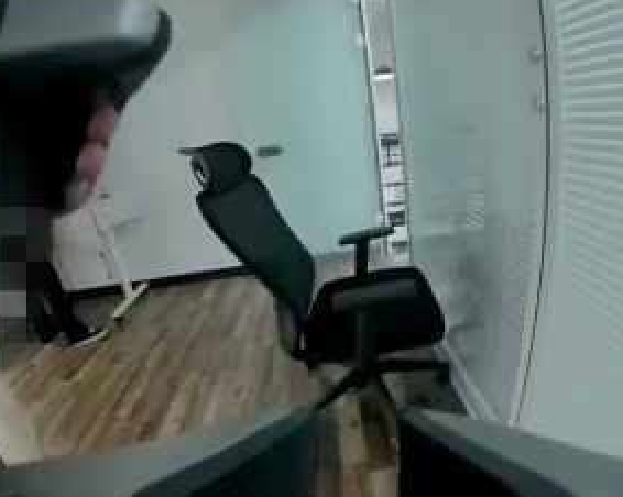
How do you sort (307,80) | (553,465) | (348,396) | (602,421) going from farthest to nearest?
(307,80)
(348,396)
(602,421)
(553,465)

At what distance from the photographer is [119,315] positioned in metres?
2.44

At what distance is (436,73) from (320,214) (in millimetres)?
1727

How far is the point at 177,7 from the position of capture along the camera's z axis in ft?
7.33

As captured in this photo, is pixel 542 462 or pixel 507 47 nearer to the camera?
pixel 542 462

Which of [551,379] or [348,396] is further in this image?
[348,396]

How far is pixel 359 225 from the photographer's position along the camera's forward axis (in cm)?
270.7

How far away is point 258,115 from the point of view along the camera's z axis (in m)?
2.47

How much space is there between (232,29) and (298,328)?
236.5 centimetres

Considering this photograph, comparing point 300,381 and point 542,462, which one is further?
point 300,381

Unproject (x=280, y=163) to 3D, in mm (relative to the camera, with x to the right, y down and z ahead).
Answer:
(-249, -666, 2570)

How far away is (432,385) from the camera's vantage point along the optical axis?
1.30 m

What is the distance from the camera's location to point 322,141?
2.52 meters

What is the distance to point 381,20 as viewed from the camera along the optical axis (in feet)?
7.54

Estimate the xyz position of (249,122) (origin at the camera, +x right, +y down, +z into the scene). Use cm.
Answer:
(-49.1, -97.7, 248.4)

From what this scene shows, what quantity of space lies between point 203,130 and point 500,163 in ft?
7.63

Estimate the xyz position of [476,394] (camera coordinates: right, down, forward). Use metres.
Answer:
(0.607, 0.556, 1.075)

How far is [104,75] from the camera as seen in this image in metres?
0.12

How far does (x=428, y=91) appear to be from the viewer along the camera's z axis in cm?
115.0

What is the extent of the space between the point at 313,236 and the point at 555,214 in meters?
2.23

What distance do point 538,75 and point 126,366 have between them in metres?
2.31

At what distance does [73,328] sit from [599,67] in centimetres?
300.3

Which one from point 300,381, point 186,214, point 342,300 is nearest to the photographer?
point 342,300
